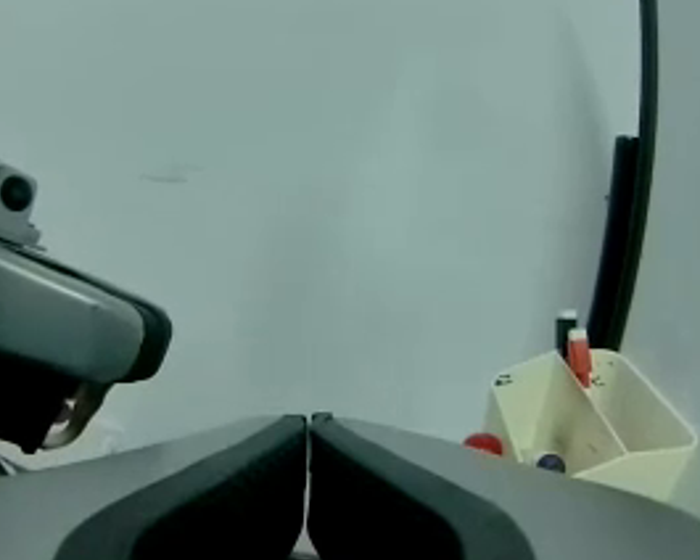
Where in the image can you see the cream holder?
(630,453)

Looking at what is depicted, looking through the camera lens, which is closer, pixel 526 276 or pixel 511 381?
pixel 511 381

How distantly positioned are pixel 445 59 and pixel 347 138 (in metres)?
0.216

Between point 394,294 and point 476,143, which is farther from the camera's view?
point 394,294

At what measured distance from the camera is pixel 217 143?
663mm

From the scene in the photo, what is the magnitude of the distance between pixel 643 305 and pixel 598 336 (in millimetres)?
52

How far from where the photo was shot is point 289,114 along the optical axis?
2.108 ft

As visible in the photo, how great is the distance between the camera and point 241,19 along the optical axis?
0.597 meters

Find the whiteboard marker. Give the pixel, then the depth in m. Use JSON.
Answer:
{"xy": [579, 355], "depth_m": 0.266}

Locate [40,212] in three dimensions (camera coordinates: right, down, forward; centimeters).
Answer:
(-68.2, -13.0, 72.6)

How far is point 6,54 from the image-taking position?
62.8 cm

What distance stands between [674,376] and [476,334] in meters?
0.516

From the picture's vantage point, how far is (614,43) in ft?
1.854

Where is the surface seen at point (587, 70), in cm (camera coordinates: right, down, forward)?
(42.3, -34.9, 58.4)

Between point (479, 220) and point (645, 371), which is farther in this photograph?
point (479, 220)

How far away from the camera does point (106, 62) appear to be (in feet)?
2.063

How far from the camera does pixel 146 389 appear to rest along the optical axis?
31.69 inches

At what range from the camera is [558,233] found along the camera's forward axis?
67.2 centimetres

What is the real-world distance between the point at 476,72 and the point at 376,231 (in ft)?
1.060
